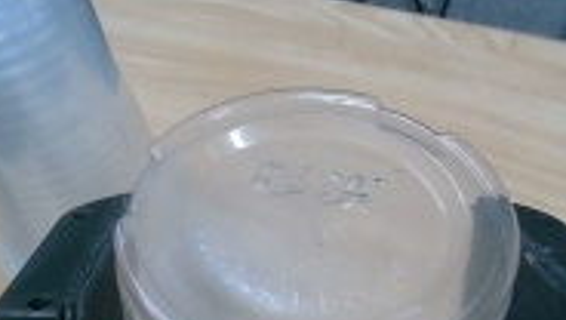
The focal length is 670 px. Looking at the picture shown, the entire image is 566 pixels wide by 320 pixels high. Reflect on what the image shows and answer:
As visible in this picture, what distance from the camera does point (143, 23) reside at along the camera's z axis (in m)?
0.514

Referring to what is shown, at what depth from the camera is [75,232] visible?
88mm

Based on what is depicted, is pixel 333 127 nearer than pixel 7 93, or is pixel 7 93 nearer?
pixel 333 127

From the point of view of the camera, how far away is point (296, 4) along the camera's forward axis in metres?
0.504

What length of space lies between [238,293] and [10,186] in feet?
0.440

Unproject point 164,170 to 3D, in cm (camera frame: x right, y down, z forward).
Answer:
(-1.7, 0.2, 9.4)

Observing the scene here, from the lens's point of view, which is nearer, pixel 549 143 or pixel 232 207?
pixel 232 207

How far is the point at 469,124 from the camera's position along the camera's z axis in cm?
38.1

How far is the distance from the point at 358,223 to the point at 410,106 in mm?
319

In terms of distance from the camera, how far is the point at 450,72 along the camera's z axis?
0.418 meters

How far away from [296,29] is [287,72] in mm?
53

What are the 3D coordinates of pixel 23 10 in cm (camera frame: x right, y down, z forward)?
(-6.7, -3.8, 17.0)

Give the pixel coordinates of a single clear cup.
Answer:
[309, 312]

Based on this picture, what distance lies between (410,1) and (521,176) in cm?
139.8

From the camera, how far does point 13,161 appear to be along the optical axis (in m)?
0.184

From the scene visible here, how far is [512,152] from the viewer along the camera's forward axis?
0.360 metres

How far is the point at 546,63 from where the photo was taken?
0.414 metres

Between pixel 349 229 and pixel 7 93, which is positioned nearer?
pixel 349 229
